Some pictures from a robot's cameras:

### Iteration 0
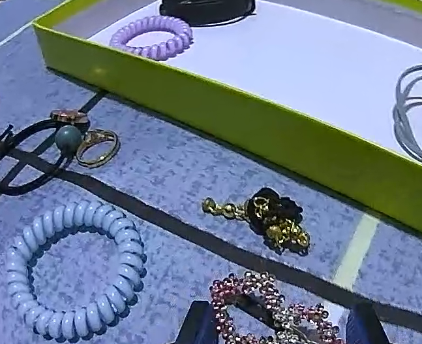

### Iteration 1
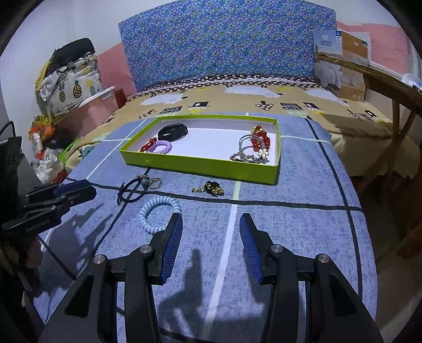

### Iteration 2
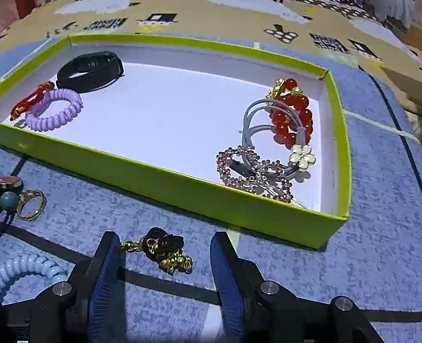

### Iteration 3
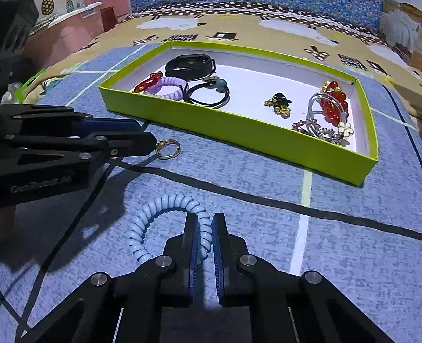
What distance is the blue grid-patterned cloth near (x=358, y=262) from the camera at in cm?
10.6
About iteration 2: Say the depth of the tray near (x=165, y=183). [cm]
12.1
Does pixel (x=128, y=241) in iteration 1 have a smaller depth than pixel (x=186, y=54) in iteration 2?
yep
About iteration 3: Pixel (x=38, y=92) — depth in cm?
52.3
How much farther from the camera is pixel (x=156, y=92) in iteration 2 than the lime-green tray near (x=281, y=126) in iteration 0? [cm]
6.0
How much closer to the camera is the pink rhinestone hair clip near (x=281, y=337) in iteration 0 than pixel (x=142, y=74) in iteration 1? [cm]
108.4
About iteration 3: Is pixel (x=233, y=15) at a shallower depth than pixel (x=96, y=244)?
nope
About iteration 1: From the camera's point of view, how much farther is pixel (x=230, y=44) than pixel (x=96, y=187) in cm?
71.5
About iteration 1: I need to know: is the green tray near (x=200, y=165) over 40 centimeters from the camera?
nope
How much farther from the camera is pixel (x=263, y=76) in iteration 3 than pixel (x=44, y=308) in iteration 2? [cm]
19.1
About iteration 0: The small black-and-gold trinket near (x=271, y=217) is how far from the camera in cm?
13.7
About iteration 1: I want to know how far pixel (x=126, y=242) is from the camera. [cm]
16.7
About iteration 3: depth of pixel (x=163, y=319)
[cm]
9.5
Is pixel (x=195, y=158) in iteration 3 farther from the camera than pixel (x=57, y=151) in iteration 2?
yep
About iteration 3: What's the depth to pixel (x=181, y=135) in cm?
18.3
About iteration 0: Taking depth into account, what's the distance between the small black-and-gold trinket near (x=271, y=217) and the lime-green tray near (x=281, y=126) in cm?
3.4
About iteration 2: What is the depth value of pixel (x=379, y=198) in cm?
15.1
